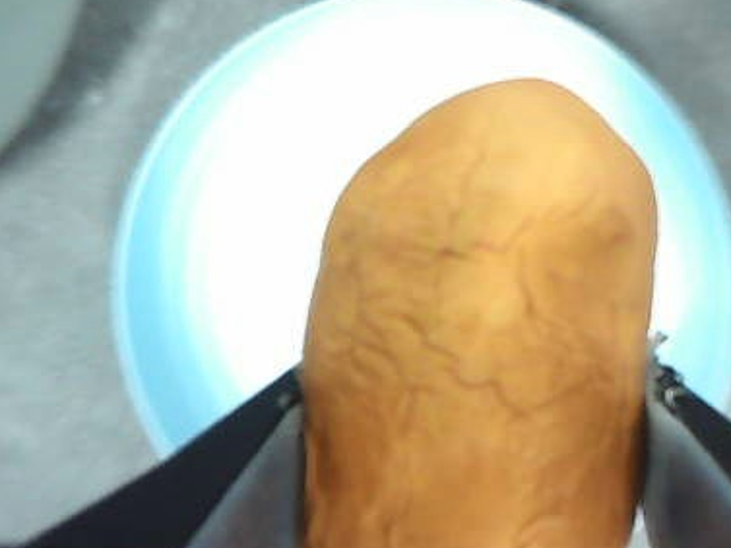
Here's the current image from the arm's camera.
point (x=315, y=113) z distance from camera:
0.292 metres
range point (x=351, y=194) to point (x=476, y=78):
0.175 metres
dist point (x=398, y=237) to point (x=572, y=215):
0.022 metres
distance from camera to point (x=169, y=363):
0.306 metres
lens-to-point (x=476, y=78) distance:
0.282 metres
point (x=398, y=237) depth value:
0.112 metres
